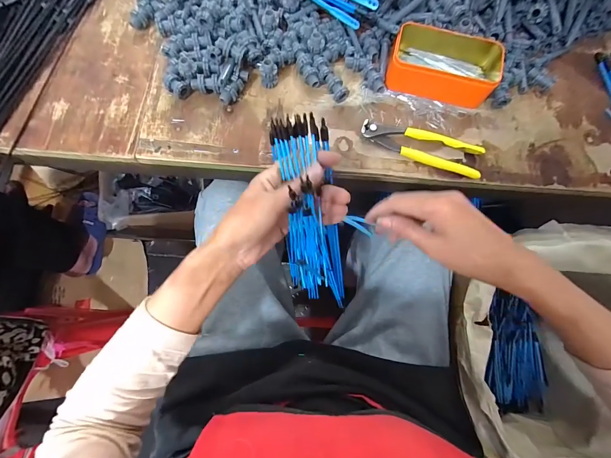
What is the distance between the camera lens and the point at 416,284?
0.439 meters

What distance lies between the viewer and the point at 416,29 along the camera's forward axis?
1.348 ft

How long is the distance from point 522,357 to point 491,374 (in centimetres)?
8.9

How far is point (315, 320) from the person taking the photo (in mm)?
1033

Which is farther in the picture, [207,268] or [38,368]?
[38,368]

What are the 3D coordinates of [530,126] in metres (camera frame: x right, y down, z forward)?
(0.317, -0.145, 0.417)

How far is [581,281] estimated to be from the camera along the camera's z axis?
0.650 m

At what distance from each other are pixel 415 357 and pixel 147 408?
1.158ft

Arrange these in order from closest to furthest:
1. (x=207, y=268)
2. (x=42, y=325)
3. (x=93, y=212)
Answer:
(x=207, y=268) < (x=42, y=325) < (x=93, y=212)

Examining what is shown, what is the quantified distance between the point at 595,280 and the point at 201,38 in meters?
0.865

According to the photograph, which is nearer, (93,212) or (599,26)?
(599,26)

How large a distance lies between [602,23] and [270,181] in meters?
0.549

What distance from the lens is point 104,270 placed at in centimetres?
105.6

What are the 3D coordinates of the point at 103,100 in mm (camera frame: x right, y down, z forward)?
(-280, -177, 409)

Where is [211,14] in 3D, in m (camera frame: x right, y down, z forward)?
(-0.130, -0.298, 0.410)

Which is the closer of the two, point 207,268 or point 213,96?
point 207,268

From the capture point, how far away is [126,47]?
1.427 feet

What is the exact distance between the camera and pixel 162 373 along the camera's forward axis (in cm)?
30.7

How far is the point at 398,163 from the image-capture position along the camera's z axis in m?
0.400

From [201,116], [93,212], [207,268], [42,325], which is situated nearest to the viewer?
[207,268]

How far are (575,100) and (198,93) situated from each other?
53.7 centimetres

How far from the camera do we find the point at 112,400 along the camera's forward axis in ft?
0.921

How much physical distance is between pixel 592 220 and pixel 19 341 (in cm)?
124.3
